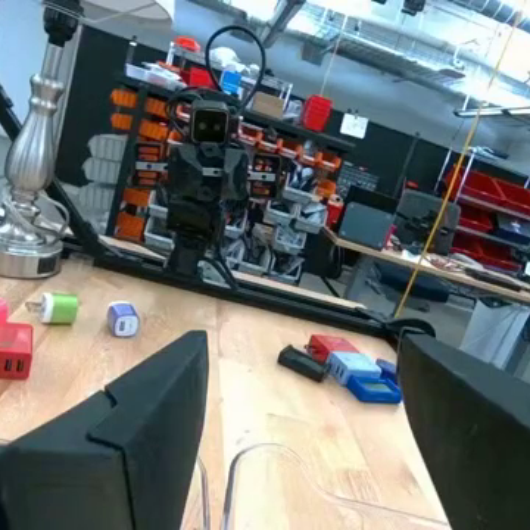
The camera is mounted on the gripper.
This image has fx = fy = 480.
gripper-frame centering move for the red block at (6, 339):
Left 220 mm and down 141 mm.
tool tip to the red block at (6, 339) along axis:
254 mm.
